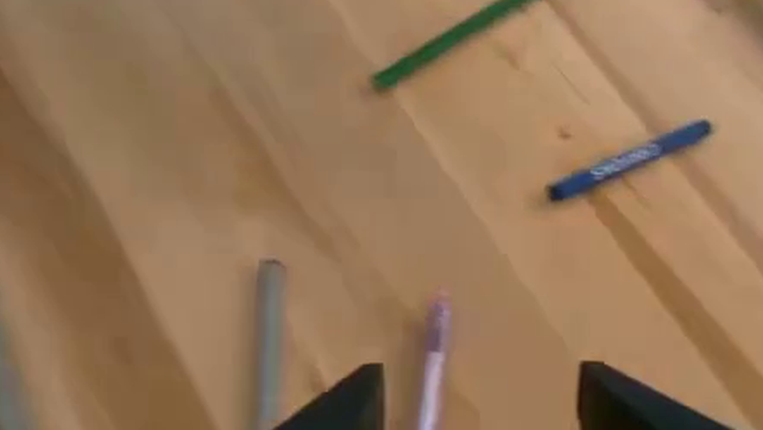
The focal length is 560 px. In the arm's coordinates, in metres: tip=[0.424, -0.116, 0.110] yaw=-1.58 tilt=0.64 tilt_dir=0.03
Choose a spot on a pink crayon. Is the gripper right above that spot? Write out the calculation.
Pink crayon: at (423, 417)
Spot straight below the gripper: (470, 418)
Error right in the image ≈ -0.018 m
Error up in the image ≈ 0.001 m
Image right, in the arm's axes = (cos(yaw), sin(yaw)) = (cos(-1.58), sin(-1.58)) = (-0.009, -1.000)
Image up, in the arm's axes = (-sin(yaw), cos(yaw)) = (1.000, -0.009)
Move = error right · image right + error up · image up = -0.018 · (-0.009, -1.000) + 0.001 · (1.000, -0.009) = (0.001, 0.018) m
Goal = tip + move = (0.424, -0.116) + (0.001, 0.018) = (0.425, -0.098) m
Length of the move = √(0.001² + 0.018²) = 0.018 m
Lined up (within 0.02 m)? 0.018 < 0.02, so yes
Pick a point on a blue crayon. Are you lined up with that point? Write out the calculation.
Blue crayon: at (629, 159)
Spot straight below the gripper: (470, 418)
Error right in the image ≈ 0.070 m
Error up in the image ≈ 0.110 m
Image right, in the arm's axes = (cos(yaw), sin(yaw)) = (cos(-1.58), sin(-1.58)) = (-0.009, -1.000)
Image up, in the arm's axes = (-sin(yaw), cos(yaw)) = (1.000, -0.009)
Move = error right · image right + error up · image up = 0.070 · (-0.009, -1.000) + 0.110 · (1.000, -0.009) = (0.109, -0.071) m
Goal = tip + move = (0.424, -0.116) + (0.109, -0.071) = (0.533, -0.187) m
Length of the move = √(0.109² + (-0.071)²) = 0.130 m
Lined up (within 0.02 m)? 0.130 ≥ 0.02, so no
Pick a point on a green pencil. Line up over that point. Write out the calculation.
Green pencil: at (466, 28)
Spot straight below the gripper: (470, 418)
Error right in the image ≈ 0.000 m
Error up in the image ≈ 0.177 m
Image right, in the arm's axes = (cos(yaw), sin(yaw)) = (cos(-1.58), sin(-1.58)) = (-0.009, -1.000)
Image up, in the arm's axes = (-sin(yaw), cos(yaw)) = (1.000, -0.009)
Move = error right · image right + error up · image up = 0.000 · (-0.009, -1.000) + 0.177 · (1.000, -0.009) = (0.177, -0.002) m
Goal = tip + move = (0.424, -0.116) + (0.177, -0.002) = (0.601, -0.118) m
Length of the move = √(0.177² + (-0.002)²) = 0.177 m
Already lined up (within 0.02 m)? 0.177 ≥ 0.02, so no
